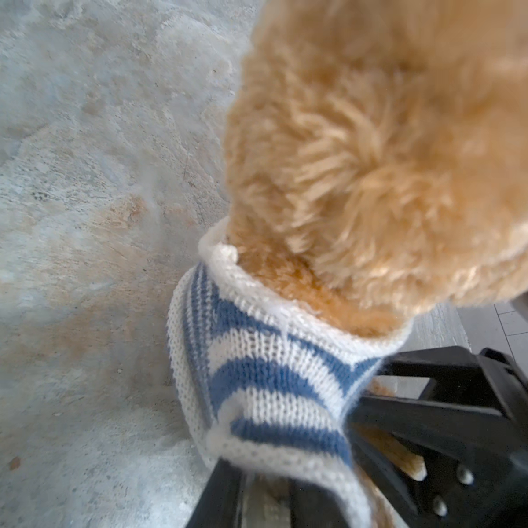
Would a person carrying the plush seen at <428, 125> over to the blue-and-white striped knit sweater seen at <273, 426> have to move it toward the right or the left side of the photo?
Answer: Left
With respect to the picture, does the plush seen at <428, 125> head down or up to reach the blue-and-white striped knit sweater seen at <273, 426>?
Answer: Down
